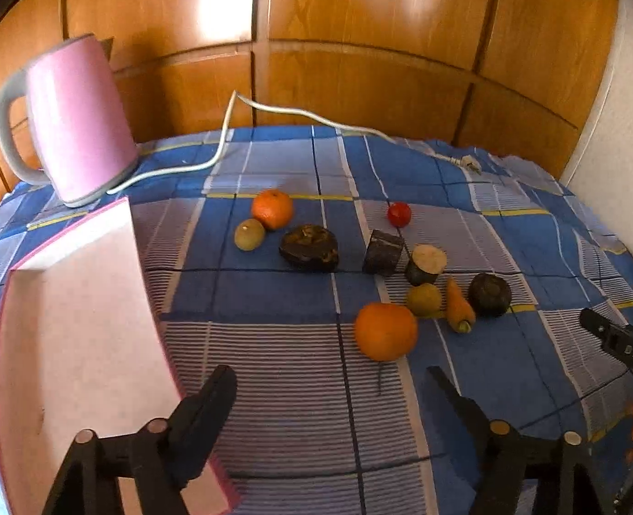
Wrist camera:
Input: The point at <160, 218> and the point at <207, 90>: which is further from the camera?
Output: the point at <207, 90>
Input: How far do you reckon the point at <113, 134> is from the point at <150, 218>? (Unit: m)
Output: 0.166 m
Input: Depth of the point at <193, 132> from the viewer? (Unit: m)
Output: 0.455 m
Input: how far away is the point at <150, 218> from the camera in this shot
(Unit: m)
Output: 0.271 m
